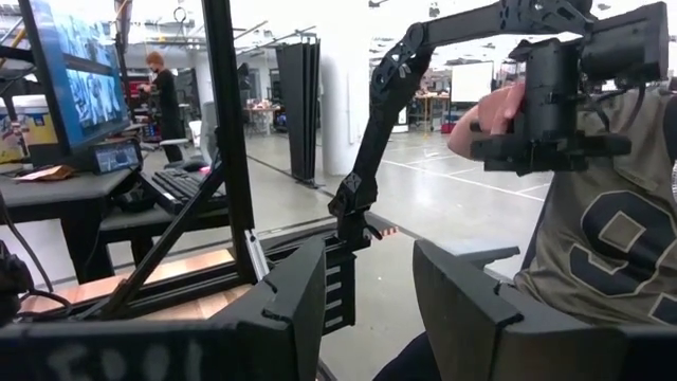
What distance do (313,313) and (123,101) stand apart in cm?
144.2

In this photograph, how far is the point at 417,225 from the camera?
299.9cm

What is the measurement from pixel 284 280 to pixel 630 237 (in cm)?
66.9

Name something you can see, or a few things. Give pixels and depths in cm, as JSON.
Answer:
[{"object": "grey shirt", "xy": [592, 243], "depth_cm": 60.2}]

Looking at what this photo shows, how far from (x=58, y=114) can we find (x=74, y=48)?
250 mm

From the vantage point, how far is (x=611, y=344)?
3.8 centimetres

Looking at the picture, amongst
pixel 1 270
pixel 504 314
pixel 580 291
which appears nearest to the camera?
pixel 504 314

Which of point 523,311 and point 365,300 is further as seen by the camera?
point 365,300

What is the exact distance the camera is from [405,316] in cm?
187.0

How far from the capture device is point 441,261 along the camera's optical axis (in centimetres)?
8.7

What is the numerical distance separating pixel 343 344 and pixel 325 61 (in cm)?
314.8

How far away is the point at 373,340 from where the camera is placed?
170.3 centimetres

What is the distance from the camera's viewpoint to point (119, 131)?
3.636 ft

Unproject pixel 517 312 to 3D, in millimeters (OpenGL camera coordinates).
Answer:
(32, -22, -62)

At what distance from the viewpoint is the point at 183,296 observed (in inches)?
23.35

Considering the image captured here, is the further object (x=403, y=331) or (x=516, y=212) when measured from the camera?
(x=516, y=212)

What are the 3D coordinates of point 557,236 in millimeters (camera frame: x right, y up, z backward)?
(432, -85, -678)

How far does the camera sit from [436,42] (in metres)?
0.510
